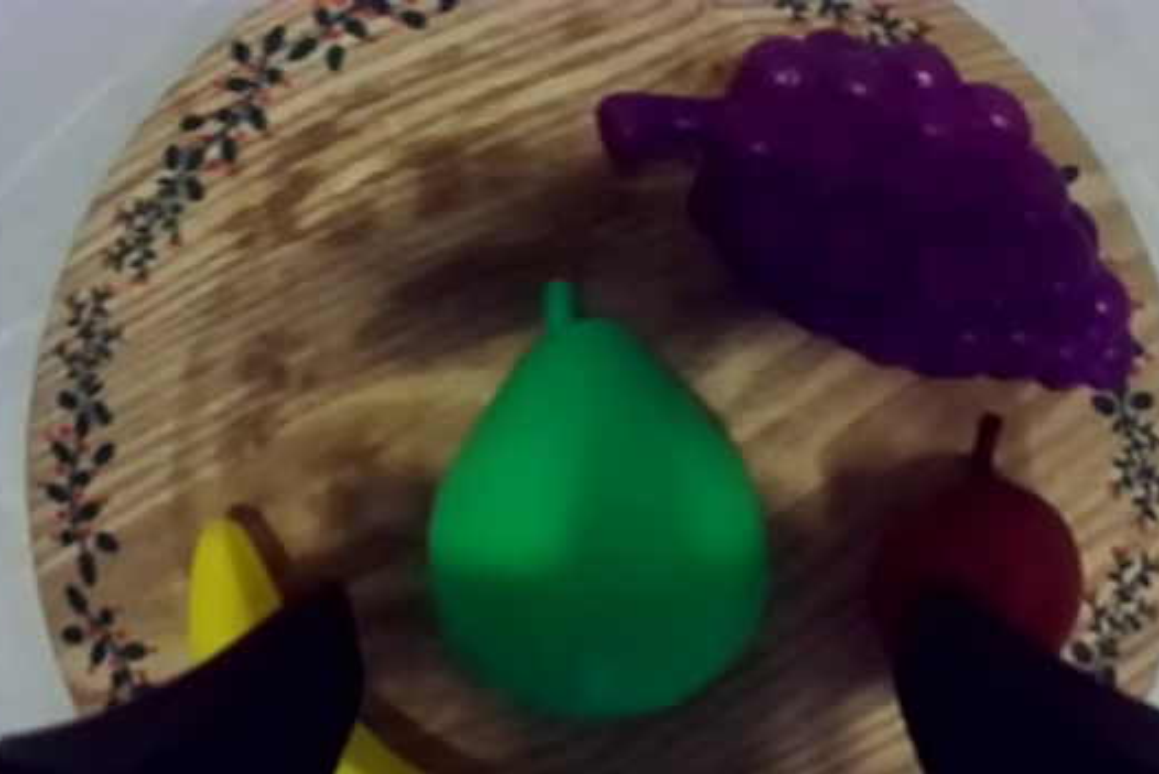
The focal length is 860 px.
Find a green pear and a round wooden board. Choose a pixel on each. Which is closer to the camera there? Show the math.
Green pear: pixel (591, 530), depth: about 14.5 cm
Round wooden board: pixel (272, 287), depth: about 19.1 cm
Comparison: 14.5 < 19.1
Closer: green pear
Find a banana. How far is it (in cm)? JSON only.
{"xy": [228, 587], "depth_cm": 16.8}
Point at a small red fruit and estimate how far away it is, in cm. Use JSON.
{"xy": [986, 552], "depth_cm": 15.8}
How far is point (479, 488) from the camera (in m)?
0.149
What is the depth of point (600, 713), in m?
0.154
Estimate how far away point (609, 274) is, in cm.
19.8
